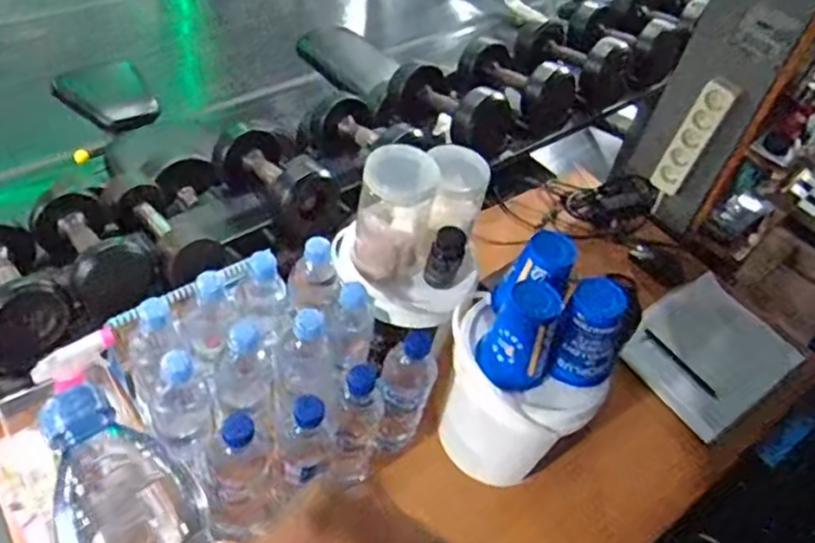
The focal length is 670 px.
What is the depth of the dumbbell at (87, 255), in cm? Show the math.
Opposite edges: (50, 191), (129, 308)
True size ≈ 21.1 cm
Apparent size = sqrt((129 - 50)^2 + (308 - 191)^2) = 141 px
Depth = focal length * true size / apparent size = 670 * 21.1 / 141 = 100.3 cm
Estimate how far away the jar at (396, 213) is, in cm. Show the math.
Opposite edges: (407, 144), (371, 280)
True size ≈ 18.2 cm
Apparent size = sqrt((407 - 371)^2 + (280 - 144)^2) = 141 px
Depth = focal length * true size / apparent size = 670 * 18.2 / 141 = 86.5 cm
